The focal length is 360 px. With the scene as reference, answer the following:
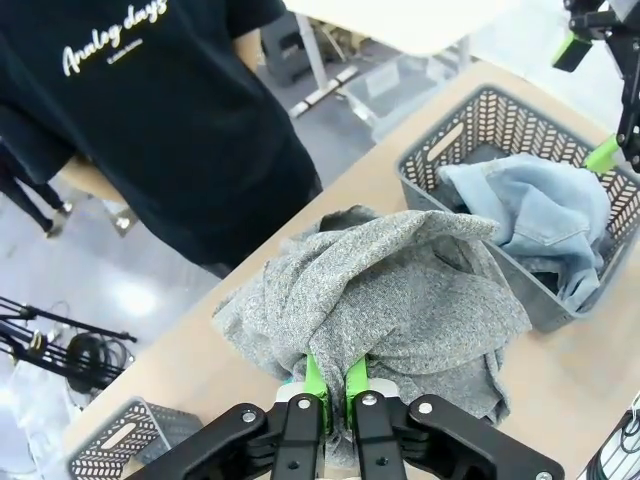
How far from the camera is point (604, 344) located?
36.9cm

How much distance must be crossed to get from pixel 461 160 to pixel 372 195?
15.8 centimetres

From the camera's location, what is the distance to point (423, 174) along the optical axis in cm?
50.0

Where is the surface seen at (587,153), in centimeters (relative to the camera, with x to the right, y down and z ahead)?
(35.7, -11.8, 38.0)

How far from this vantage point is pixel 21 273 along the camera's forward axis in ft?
7.282

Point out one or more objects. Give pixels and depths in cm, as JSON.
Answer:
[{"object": "black printed T-shirt", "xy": [151, 111], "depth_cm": 43.5}]

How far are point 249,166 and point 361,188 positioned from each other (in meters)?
0.190

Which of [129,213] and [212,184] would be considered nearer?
[212,184]

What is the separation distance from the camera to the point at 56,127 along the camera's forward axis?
1.265ft

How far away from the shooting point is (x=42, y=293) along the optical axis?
79.57 inches

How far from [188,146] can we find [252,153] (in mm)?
114

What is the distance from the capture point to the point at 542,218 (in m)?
0.358

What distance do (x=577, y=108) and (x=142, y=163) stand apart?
1.869m

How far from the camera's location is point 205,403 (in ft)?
1.632

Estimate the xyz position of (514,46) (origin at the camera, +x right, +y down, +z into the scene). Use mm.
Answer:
(974, -977, 1442)

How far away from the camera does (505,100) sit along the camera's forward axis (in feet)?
1.478

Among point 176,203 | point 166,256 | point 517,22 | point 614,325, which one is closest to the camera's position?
point 614,325

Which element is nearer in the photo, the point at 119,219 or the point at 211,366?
the point at 211,366
